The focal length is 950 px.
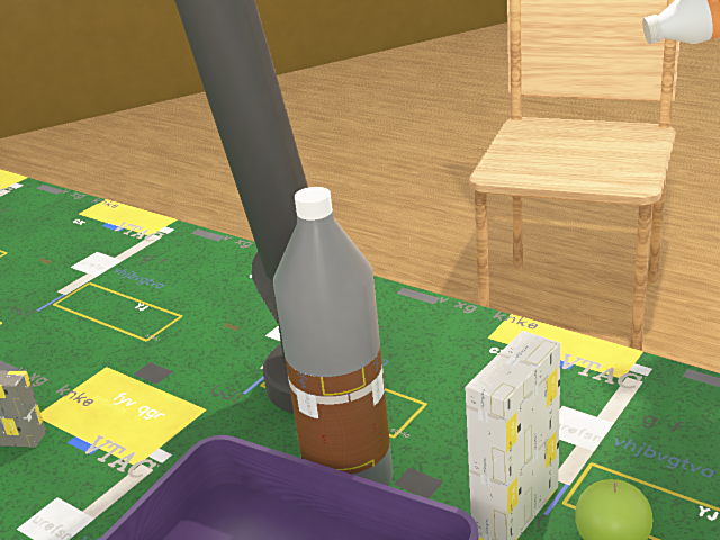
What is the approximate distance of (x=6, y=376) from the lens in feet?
3.308

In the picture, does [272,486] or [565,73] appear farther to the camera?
[565,73]

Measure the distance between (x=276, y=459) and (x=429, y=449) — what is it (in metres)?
0.167

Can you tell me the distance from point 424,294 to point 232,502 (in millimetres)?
416

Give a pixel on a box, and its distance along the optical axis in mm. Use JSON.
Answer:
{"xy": [514, 435], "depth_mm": 795}

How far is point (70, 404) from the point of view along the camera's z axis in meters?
1.096

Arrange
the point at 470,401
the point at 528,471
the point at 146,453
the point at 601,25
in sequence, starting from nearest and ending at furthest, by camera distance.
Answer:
the point at 470,401
the point at 528,471
the point at 146,453
the point at 601,25

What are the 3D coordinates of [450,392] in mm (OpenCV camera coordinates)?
(100, 135, 1051)

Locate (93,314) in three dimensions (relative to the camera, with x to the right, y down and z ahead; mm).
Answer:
(-353, 59, 1264)

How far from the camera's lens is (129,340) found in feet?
3.942

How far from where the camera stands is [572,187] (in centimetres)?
217.0

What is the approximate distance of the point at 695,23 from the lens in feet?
3.397

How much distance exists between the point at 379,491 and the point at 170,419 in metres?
0.310

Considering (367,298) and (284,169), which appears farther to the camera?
(284,169)

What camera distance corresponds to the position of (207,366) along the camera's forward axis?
1.137 metres

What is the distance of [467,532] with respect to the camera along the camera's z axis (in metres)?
0.810

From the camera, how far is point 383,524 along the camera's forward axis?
0.868 meters

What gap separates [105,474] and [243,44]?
1.522ft

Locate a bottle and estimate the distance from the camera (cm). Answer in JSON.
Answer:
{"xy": [332, 344], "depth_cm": 81.9}
